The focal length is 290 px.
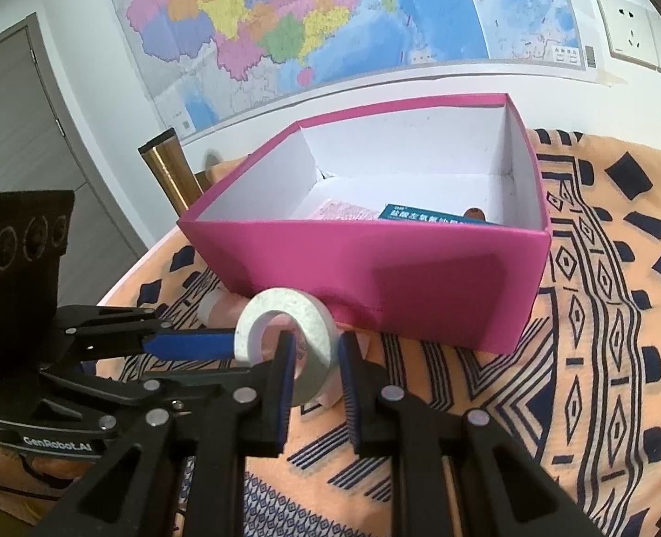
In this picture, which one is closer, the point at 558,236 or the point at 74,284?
the point at 558,236

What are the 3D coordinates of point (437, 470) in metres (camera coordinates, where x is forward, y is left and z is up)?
(0.050, -0.025, -0.046)

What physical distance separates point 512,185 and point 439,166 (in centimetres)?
9.9

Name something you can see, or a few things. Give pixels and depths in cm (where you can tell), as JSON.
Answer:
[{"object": "coloured wall map", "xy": [327, 28], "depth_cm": 30.2}, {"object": "grey door", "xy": [15, 130]}]

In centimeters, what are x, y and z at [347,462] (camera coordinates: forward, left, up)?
(14.7, -1.2, -11.9)

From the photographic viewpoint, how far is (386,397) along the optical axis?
0.250 ft

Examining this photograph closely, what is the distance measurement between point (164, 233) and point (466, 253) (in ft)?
4.424

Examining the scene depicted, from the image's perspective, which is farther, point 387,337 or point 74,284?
point 74,284

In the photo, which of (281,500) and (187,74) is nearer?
(281,500)

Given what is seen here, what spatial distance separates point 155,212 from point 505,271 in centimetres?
129.3

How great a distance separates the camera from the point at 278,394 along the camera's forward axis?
0.258 feet

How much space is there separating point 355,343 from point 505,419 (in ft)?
0.380

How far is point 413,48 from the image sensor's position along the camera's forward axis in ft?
0.908

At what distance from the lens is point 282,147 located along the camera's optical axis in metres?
0.362

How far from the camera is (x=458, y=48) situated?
0.815 feet

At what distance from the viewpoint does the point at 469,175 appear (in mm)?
318

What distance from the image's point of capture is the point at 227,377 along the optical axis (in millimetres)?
112

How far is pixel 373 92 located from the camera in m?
0.352
